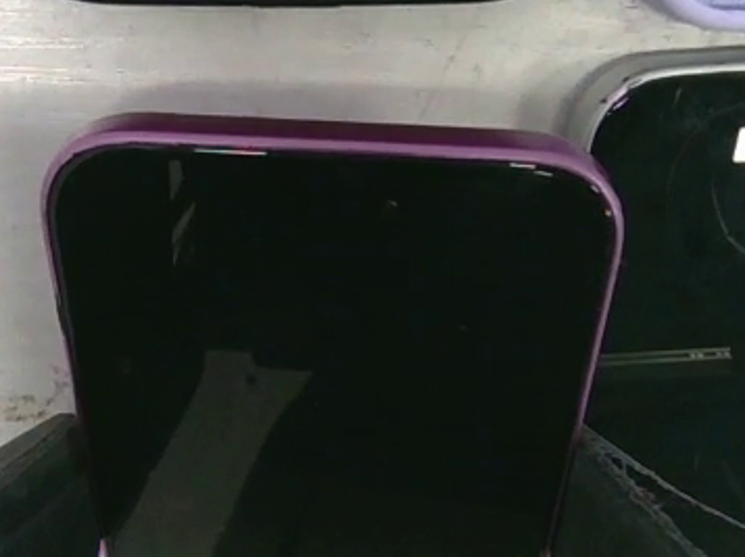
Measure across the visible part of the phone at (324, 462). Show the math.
Real size ≈ 7.1 cm
Edges: (86, 451), (564, 474)
Size in pixels = sqrt((564 - 86)^2 + (474 - 451)^2) = 479 px
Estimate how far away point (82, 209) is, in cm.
11.4
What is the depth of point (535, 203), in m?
0.114
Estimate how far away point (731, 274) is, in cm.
14.7
